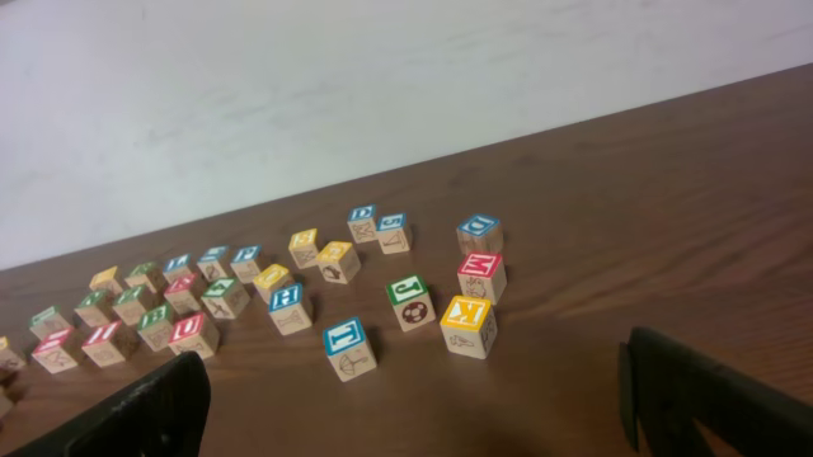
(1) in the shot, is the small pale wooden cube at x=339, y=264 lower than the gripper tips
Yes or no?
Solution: No.
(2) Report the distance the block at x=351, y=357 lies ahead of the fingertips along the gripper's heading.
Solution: Roughly 16 centimeters.
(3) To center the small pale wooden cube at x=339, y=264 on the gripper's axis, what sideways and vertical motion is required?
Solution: Left by 6 centimeters and down by 13 centimeters.
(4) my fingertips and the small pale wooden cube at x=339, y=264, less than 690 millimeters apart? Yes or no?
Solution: Yes.
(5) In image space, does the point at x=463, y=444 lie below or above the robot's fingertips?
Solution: Below.
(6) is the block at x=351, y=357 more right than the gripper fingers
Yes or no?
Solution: No.
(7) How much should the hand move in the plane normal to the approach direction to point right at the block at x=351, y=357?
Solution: Left by 4 centimeters and down by 14 centimeters.
